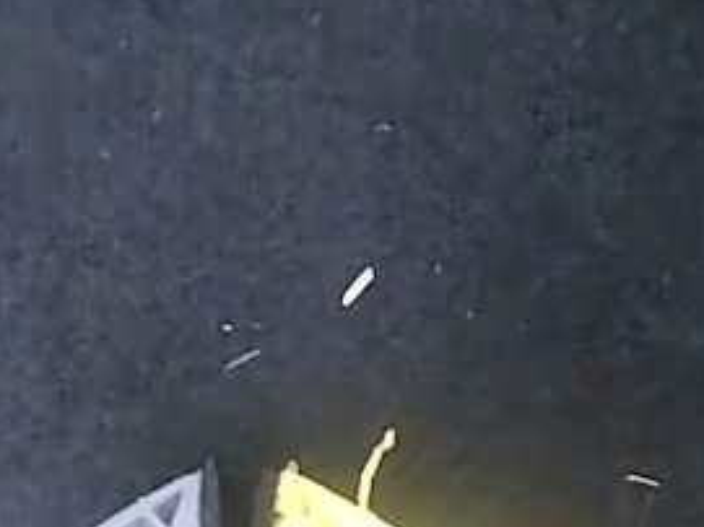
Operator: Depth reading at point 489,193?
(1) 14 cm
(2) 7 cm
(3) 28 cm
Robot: 1
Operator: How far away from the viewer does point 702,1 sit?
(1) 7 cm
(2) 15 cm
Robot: 2
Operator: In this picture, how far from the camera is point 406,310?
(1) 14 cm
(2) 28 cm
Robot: 1
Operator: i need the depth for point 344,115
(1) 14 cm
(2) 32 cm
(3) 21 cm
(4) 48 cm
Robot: 1
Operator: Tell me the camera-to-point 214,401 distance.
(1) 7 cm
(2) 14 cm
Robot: 2
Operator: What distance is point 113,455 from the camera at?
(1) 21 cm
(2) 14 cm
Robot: 2
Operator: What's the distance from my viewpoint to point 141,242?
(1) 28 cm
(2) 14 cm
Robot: 2
